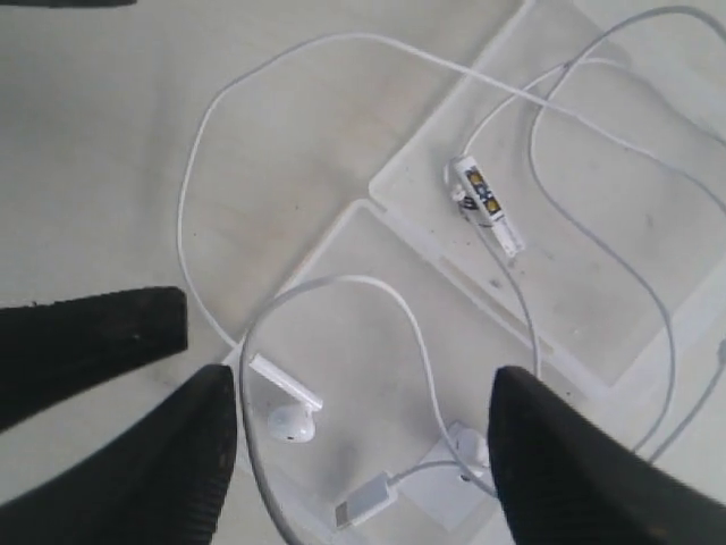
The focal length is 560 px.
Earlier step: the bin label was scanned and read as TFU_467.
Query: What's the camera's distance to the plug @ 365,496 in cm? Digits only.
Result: 18.4
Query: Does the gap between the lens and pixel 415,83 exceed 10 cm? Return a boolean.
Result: True
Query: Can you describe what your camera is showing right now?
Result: White cables, a white earbud and some small white electronic parts lie in and around shallow translucent trays, with dark gripper parts showing at the edges of the view.
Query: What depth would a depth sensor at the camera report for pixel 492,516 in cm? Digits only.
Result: 19.2
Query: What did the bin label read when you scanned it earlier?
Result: The bin label read TFU_467.
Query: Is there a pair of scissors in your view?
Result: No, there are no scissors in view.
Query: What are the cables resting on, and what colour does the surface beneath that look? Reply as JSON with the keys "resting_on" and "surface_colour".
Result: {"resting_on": "shallow translucent trays", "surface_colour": "pale beige-grey"}
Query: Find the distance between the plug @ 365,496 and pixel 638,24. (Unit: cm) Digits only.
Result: 17.7
